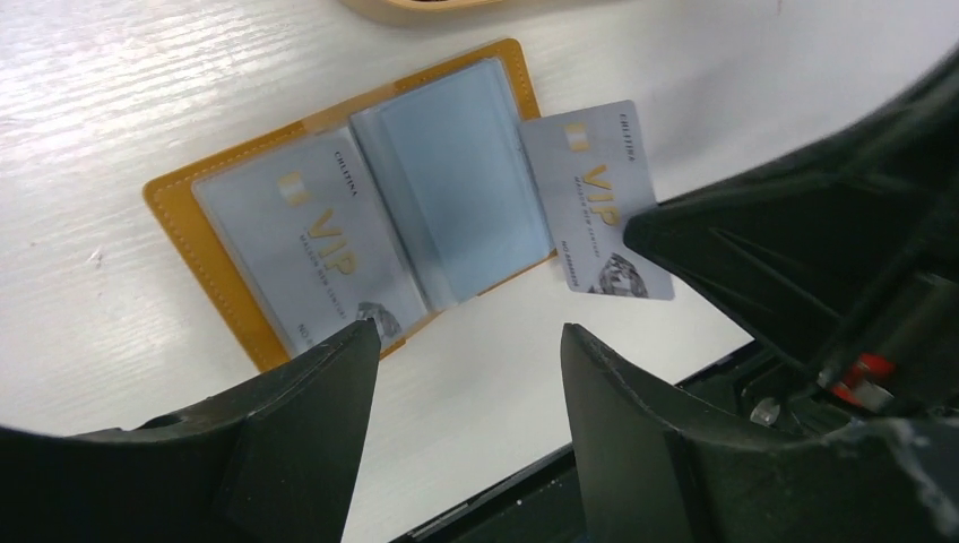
Give me the width of the card holder seen at (x=364, y=215), please. Report lengths in centimetres. Leave out the unit. 13.8
What's the depth to the silvery VIP card seen at (x=584, y=144) (centimetres)? Leave out the unit. 19.5
What distance separates the card holder seen at (x=364, y=215) from the silvery VIP card seen at (x=584, y=144) (centimetres)? Leave out the unit. 9.2
